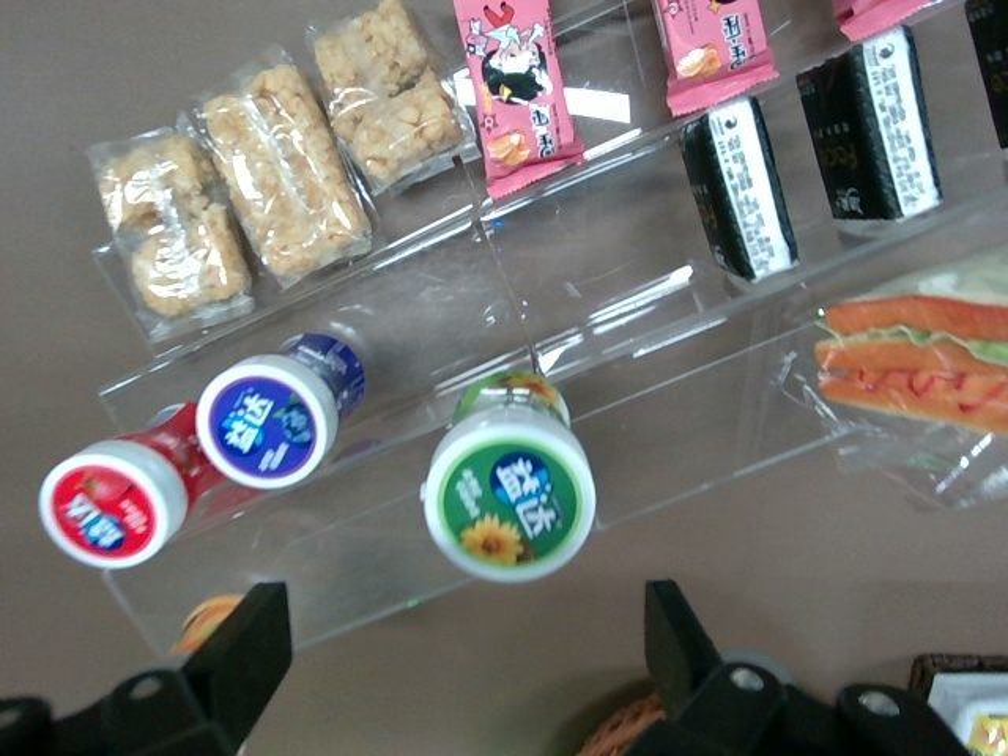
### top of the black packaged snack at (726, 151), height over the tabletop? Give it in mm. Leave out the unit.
143

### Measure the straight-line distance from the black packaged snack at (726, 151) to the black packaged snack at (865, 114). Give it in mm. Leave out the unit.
59

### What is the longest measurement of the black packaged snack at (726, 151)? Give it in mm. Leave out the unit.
74

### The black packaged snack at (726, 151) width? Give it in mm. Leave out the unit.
35

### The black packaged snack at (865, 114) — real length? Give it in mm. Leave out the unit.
71

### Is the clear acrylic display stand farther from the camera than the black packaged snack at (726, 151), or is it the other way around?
clear acrylic display stand

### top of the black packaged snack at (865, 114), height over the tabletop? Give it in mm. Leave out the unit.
144

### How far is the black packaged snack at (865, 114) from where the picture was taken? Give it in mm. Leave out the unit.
248

